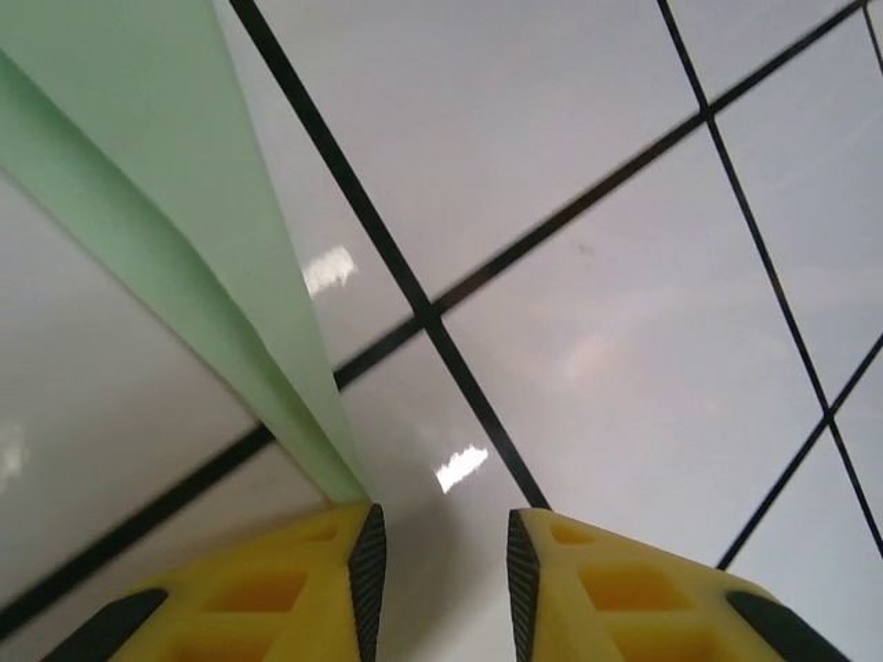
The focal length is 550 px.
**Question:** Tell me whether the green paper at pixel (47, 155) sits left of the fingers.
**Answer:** Yes.

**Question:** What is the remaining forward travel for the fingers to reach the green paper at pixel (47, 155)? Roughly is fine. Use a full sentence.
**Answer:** In the gripper's forward direction, the gap from the tips to the green paper at pixel (47, 155) measures 1 cm.

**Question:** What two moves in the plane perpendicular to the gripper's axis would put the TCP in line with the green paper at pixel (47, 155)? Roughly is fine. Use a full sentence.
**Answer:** The sideways and vertical offset from the gripper's axis to the green paper at pixel (47, 155) is 6 cm to the left and 6 cm up.

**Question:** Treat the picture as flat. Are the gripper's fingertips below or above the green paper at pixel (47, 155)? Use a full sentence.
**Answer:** In the picture, the gripper's fingertips are below the green paper at pixel (47, 155).

